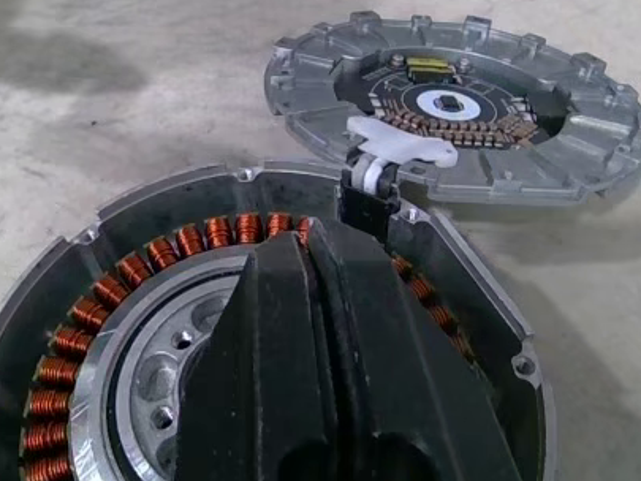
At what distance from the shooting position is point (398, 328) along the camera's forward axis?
7.0 cm

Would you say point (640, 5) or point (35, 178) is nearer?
point (35, 178)

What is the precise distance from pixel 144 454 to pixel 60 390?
0.075 feet

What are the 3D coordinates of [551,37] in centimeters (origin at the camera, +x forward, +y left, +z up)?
(19.2, -7.0, 6.2)

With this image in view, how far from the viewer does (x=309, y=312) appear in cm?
7.2

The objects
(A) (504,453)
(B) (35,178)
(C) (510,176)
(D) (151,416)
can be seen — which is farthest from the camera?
(B) (35,178)

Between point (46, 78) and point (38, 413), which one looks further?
point (46, 78)

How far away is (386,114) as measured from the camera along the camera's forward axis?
0.498 feet

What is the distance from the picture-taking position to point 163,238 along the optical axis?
0.126 metres

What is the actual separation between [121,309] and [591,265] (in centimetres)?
10.3

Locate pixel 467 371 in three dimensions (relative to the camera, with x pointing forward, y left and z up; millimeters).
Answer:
(68, -15, -14)

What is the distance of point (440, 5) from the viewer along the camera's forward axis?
20.5 centimetres

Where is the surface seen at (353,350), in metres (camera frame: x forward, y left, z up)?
(0.068, -0.003, -0.012)

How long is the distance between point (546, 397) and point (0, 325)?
93 mm

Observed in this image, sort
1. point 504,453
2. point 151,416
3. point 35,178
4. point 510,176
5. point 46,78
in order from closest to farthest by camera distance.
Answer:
point 504,453, point 151,416, point 510,176, point 35,178, point 46,78

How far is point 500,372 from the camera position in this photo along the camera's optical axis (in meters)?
0.107

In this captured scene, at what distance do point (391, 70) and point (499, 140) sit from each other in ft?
0.136

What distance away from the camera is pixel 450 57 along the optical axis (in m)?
0.179

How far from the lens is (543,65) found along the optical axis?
173 millimetres

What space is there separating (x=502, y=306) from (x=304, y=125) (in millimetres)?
57

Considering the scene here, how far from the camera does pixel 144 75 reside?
0.192 meters

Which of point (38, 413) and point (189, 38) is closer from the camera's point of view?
point (38, 413)
